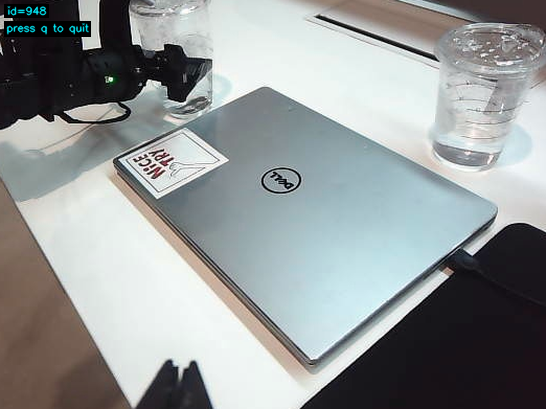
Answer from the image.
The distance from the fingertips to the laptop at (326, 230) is 344 millimeters.
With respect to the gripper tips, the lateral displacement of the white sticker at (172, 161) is 61 millimeters left.
